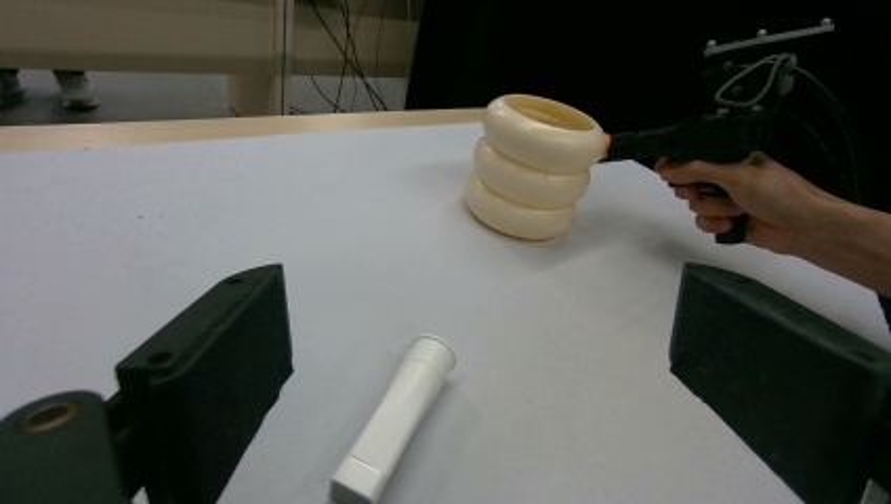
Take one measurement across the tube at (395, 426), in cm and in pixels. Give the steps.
Real size ≈ 2.0 cm
Edges: (374, 414), (413, 436)
Size in pixels = √((413 - 374)² + (436 - 414)²) = 45 px
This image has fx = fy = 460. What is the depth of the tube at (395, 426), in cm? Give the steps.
Depth = focal length × real size / size in pixels = 460 × 2.0 / 45 = 20.4 cm
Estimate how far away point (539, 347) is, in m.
0.296
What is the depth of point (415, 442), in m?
0.221
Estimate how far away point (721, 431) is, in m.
0.271
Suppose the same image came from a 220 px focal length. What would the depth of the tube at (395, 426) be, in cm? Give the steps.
Depth = focal length × real size / size in pixels = 220 × 2.0 / 45 = 9.8 cm
